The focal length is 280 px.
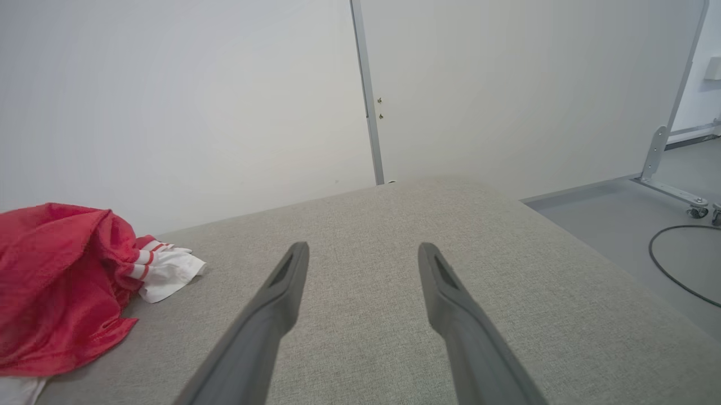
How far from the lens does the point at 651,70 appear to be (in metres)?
0.833

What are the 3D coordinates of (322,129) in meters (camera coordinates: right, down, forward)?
(-0.088, -0.171, 0.651)

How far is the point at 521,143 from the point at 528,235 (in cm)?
65.4

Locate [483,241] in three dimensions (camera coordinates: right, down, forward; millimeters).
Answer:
(148, 46, 333)

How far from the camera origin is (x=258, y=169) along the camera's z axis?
654 millimetres

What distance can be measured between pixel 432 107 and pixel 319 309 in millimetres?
658

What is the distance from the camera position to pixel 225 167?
25.00 inches

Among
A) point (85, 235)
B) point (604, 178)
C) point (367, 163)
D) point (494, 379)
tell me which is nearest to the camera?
point (494, 379)

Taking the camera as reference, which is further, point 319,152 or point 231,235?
point 319,152

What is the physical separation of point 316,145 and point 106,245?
0.460m

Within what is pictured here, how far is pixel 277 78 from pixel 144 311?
48.5 cm

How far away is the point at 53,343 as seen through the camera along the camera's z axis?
0.216 m

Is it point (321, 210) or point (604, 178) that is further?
point (604, 178)

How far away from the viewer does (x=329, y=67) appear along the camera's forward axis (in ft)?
1.968

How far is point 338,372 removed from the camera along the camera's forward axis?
215 millimetres

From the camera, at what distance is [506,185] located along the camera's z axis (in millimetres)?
930

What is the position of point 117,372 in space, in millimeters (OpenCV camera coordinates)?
(-213, 149, 233)

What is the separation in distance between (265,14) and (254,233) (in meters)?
0.433

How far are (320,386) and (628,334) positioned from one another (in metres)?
0.245

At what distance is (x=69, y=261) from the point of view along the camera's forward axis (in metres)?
0.233

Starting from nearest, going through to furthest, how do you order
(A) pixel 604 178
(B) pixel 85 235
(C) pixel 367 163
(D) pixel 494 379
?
1. (D) pixel 494 379
2. (B) pixel 85 235
3. (C) pixel 367 163
4. (A) pixel 604 178

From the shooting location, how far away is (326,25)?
56.5 cm
